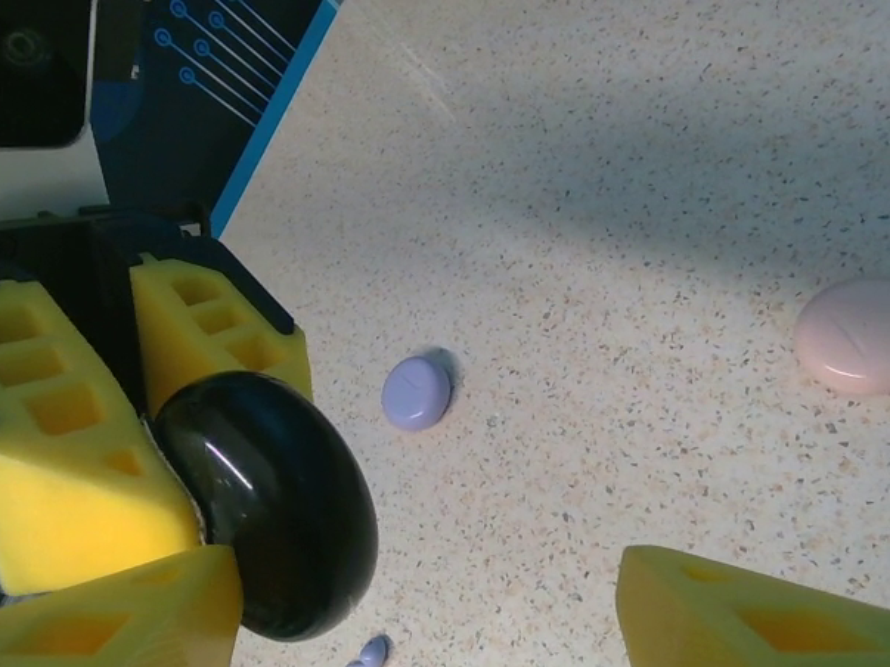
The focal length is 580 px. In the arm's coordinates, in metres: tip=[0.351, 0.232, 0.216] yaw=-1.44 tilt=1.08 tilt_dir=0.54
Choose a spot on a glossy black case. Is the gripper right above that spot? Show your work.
Glossy black case: at (278, 502)
Where the gripper would land: (724, 623)
Gap right in the image ≈ -0.012 m
Gap up in the image ≈ 0.010 m
Image right, in the arm's axes = (cos(yaw), sin(yaw)) = (cos(-1.44), sin(-1.44)) = (0.130, -0.991)
Image up, in the arm's axes = (-sin(yaw), cos(yaw)) = (0.991, 0.130)
Move = gap right × image right + gap up × image up = -0.012 × (0.130, -0.991) + 0.010 × (0.991, 0.130) = (0.008, 0.013) m
New position = tip + move = (0.351, 0.232) + (0.008, 0.013) = (0.359, 0.245) m
Length of the move = √(0.008² + 0.013²) = 0.015 m
Lined up (within 0.02 m)? 0.015 < 0.02, so yes
